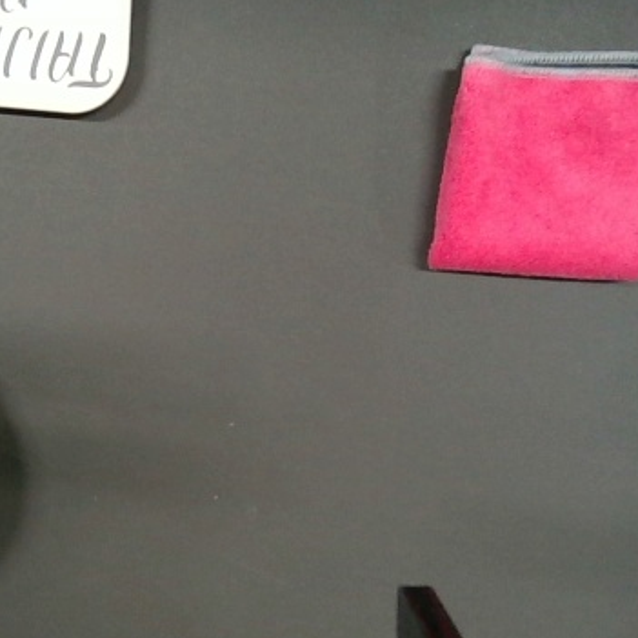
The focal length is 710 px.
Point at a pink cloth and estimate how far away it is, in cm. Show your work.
Position in the image: (558, 140)
Opposite edges: (540, 275), (571, 54)
Size in pixels = sqrt((571 - 540)^2 + (275 - 54)^2) = 223 px
Physical size: about 12.0 cm
Depth = focal length * physical size / size in pixels = 710 * 12.0 / 223 = 38.2 cm
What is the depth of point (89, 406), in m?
0.467
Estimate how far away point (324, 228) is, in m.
0.422
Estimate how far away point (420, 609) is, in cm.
13.5
